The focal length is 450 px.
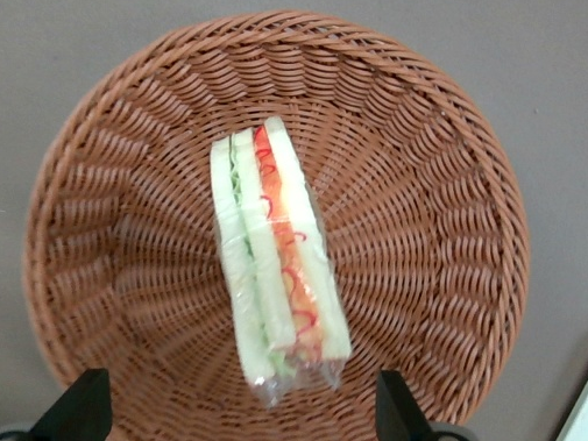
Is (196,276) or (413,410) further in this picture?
(196,276)

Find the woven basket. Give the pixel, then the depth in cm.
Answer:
(451, 240), 29.4 cm

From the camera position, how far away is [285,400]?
312mm

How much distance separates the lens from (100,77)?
0.966 feet

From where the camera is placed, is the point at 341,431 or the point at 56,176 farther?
the point at 341,431

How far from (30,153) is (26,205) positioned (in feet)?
0.12

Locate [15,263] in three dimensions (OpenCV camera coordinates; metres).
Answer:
(-0.193, 0.030, 0.305)

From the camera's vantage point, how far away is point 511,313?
0.27m

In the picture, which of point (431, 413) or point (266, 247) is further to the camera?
point (431, 413)

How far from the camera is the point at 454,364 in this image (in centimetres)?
28.1

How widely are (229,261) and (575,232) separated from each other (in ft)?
0.83

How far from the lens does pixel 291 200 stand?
21.7 cm

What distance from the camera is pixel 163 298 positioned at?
0.30 m

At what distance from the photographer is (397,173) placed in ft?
0.98

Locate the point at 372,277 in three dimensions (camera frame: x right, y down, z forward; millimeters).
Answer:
(52, 38, 303)

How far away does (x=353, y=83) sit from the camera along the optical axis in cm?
26.6

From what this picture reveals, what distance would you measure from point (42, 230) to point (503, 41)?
1.022ft

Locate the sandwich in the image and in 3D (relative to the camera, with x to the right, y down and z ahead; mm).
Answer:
[275, 257], at (-9, 17, 203)

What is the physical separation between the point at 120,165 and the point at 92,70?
70 mm
